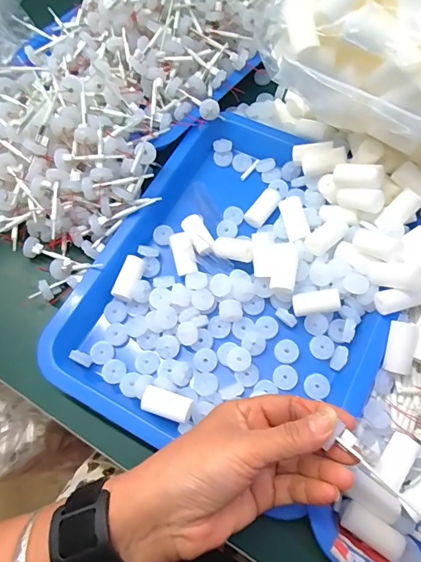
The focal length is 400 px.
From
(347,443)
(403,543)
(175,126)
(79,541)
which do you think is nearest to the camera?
(79,541)

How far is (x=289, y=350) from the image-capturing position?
0.359m

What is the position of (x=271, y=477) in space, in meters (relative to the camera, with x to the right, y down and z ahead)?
(0.040, 0.129, 0.267)

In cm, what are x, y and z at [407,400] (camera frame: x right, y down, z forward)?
(16.0, 9.8, 33.0)

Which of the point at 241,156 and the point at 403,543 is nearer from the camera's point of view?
the point at 403,543

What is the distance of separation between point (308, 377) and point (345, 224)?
143mm

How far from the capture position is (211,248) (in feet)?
1.296

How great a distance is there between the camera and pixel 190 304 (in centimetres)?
36.9

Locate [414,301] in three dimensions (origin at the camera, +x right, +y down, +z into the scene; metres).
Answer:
(0.166, 0.016, 0.329)

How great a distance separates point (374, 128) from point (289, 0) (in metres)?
0.122

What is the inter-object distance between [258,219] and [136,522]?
28.5cm

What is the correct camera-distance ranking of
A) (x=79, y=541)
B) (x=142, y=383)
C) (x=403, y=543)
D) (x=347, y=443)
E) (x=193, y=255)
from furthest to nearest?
(x=193, y=255) → (x=142, y=383) → (x=403, y=543) → (x=347, y=443) → (x=79, y=541)

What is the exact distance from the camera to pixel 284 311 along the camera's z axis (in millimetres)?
366

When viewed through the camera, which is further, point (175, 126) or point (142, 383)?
point (175, 126)

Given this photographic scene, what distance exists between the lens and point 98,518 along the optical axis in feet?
0.723

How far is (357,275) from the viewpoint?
1.155ft

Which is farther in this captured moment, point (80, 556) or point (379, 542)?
point (379, 542)

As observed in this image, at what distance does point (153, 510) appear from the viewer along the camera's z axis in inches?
8.76

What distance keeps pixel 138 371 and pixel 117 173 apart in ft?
0.629

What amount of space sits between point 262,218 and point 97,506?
0.950 ft

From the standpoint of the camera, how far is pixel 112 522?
0.221 m

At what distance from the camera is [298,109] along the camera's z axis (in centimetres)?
44.6
